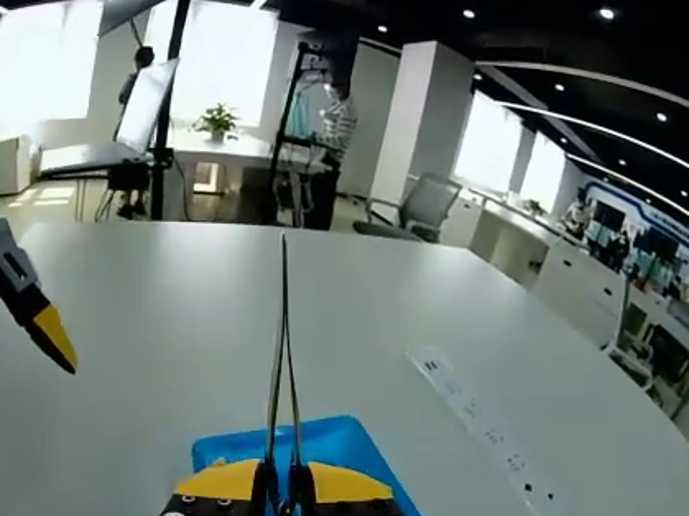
Looking at the surface at (578, 270) and the surface at (370, 339), the one further back is the surface at (578, 270).
The 3D distance between the surface at (578, 270) and the surface at (186, 434) comes to 2495 millimeters.
The estimated depth of the surface at (23, 505) from the camera is 107 millimeters.
The picture puts the surface at (58, 115) at a depth of 2884 millimeters.
Of the surface at (416, 291) and the surface at (186, 434), the more distant from the viewpoint is the surface at (416, 291).
The depth at the surface at (257, 53) is 3620 millimeters.
The surface at (58, 115) and the surface at (370, 339) sit about 4592 millimeters from each other.
Straight-line distance, the surface at (416, 291) to the surface at (257, 53): 4096 millimeters.
